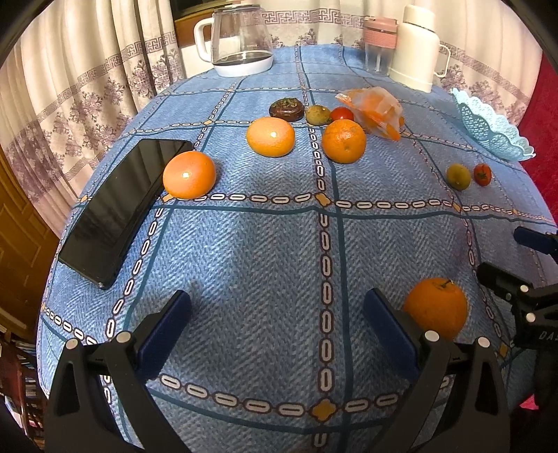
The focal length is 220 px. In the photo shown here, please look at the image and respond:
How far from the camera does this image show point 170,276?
120 millimetres

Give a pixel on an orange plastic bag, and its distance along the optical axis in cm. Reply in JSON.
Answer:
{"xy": [375, 111], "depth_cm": 18.1}

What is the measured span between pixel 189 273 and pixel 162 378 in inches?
2.62

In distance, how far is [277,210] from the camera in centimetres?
14.5

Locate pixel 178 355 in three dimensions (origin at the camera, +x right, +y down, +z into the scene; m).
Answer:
(-0.051, 0.066, 0.089)

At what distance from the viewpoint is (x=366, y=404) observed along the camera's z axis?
0.07 meters

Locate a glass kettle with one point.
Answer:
(240, 38)

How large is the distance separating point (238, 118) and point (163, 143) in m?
0.10

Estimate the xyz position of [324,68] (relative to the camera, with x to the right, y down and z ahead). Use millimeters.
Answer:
(112, -380, 393)

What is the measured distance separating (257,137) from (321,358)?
16.8 cm

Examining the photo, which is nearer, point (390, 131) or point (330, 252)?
point (330, 252)

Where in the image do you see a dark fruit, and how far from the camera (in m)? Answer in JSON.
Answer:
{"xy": [286, 108], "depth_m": 0.218}

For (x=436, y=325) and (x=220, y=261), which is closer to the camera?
(x=436, y=325)

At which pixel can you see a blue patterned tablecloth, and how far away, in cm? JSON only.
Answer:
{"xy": [261, 251], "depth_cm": 12.8}

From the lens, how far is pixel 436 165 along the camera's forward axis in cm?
17.9

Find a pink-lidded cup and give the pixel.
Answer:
(378, 45)

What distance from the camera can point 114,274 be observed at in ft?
0.38

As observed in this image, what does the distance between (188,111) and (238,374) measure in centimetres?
31.6

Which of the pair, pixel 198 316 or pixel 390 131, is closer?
pixel 198 316

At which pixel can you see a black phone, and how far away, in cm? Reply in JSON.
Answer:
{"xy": [115, 212], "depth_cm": 14.0}

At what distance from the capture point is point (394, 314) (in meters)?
0.08

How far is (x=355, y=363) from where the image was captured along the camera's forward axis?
8.5 cm

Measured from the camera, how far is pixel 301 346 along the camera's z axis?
0.09 m
